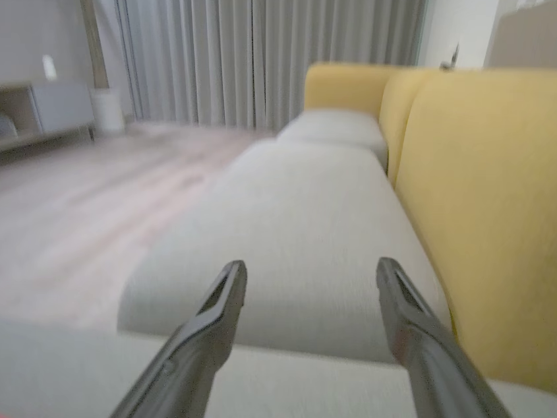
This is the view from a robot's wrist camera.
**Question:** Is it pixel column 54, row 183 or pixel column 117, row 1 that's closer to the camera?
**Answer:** Pixel column 54, row 183.

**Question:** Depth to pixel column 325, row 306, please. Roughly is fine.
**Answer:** Around 0.5 m.

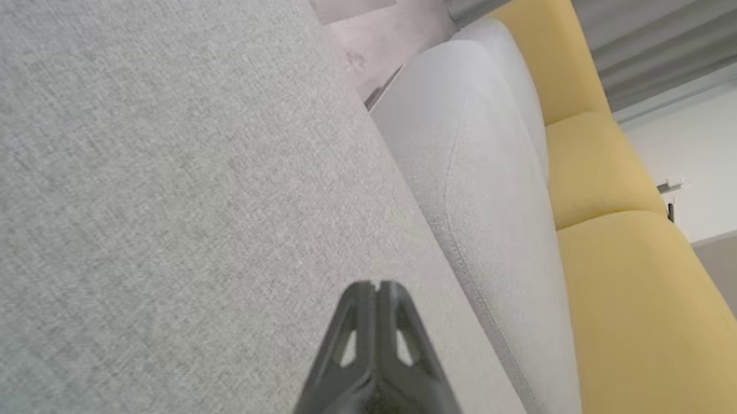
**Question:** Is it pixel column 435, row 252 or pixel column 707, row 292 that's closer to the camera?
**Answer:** Pixel column 435, row 252.

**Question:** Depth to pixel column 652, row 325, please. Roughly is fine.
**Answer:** Around 1.1 m.

